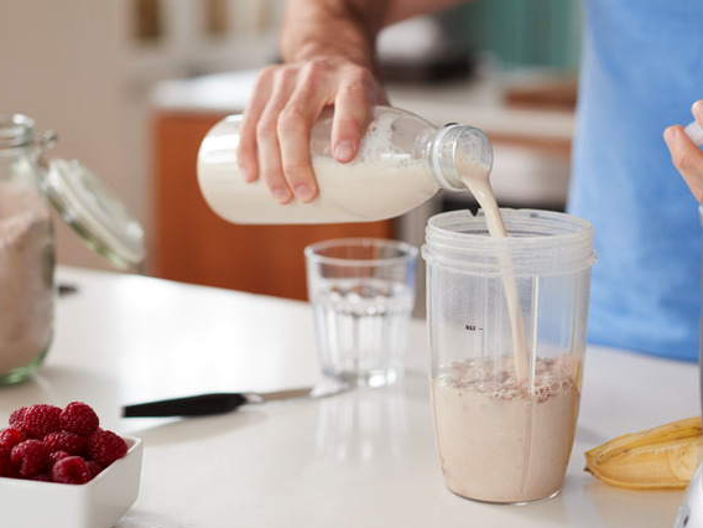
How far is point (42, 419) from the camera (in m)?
0.741
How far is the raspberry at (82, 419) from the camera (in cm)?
73.8
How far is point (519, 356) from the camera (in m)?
0.763
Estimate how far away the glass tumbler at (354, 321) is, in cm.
110.3
